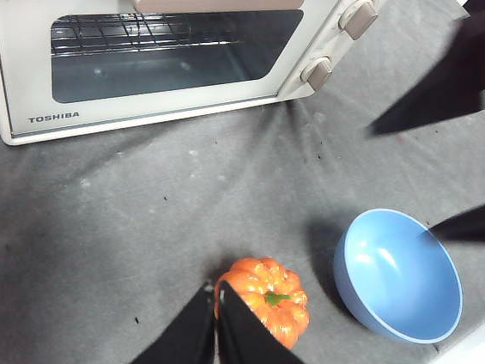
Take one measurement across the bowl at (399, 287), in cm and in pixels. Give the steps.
Physical size ~ 13.7 cm
Edge pixels: (341, 236), (457, 323)
Size in the image = sqrt((457 - 341)**2 + (323 - 236)**2) = 145 px
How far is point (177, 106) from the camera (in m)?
0.406
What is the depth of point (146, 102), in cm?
37.6
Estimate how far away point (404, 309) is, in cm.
41.9
